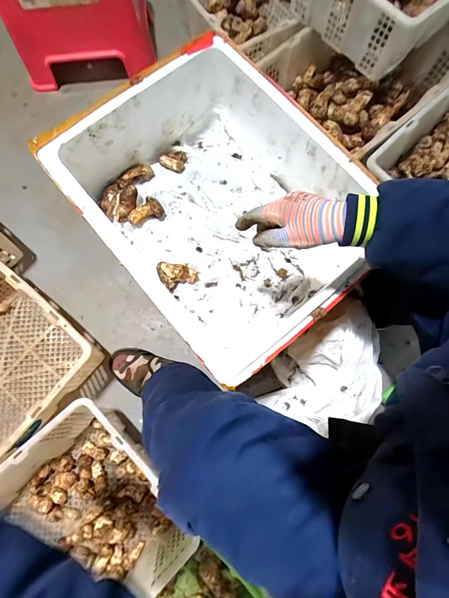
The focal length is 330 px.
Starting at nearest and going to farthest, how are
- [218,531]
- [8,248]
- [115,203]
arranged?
[218,531]
[115,203]
[8,248]

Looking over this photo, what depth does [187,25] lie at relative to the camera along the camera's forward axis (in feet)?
3.212

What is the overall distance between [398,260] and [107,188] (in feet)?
2.022

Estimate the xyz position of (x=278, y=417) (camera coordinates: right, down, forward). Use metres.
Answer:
(0.074, 0.162, 0.448)

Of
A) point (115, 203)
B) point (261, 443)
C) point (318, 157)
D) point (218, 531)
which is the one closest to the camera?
point (218, 531)

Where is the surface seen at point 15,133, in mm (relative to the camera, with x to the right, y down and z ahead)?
(-587, -464, 919)

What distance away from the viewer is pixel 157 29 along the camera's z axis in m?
1.086

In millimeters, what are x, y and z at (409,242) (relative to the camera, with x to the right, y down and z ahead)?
(204, -63, 361)

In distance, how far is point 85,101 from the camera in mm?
924

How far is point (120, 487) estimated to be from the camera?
729mm

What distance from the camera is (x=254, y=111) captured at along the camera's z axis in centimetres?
68.0

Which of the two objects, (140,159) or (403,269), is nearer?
(403,269)

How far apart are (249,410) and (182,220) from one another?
0.490m

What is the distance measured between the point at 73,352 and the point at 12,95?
0.762 meters

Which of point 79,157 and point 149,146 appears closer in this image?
point 79,157

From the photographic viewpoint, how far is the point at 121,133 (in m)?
0.663

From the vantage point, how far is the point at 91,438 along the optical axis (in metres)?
0.752

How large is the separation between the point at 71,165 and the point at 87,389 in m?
0.501

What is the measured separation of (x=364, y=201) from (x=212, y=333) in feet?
1.334

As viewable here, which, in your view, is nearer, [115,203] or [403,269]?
[403,269]

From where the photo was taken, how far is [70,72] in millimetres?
918

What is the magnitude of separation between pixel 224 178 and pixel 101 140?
0.901 ft

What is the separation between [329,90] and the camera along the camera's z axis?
82.8 centimetres
